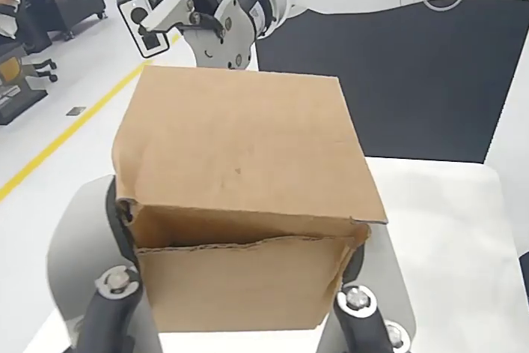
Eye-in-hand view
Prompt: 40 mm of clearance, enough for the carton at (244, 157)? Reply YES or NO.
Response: NO

